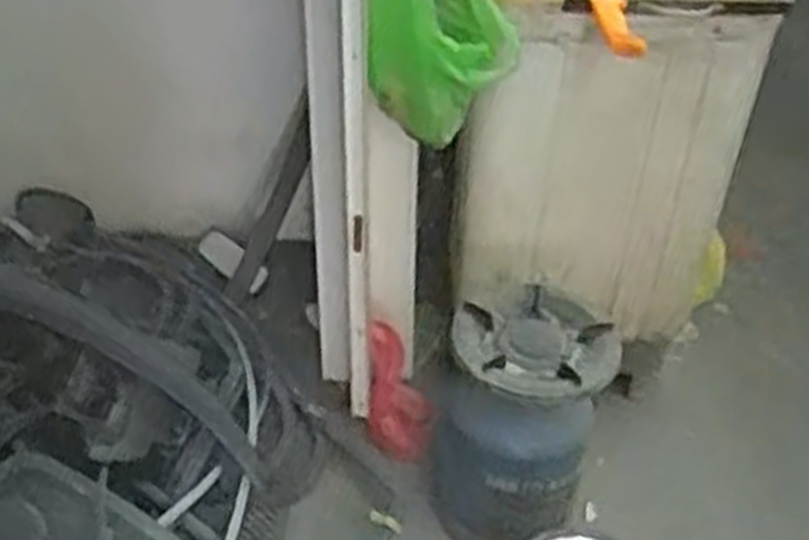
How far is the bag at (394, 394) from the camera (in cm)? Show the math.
Opposite edges: (392, 327), (391, 457)
Actual size ≈ 20.7 cm
Size in pixels = sqrt((392 - 391)^2 + (457 - 327)^2) = 130 px
Focal length ≈ 1150 px
Depth = focal length * actual size / size in pixels = 1150 * 20.7 / 130 = 183.1 cm
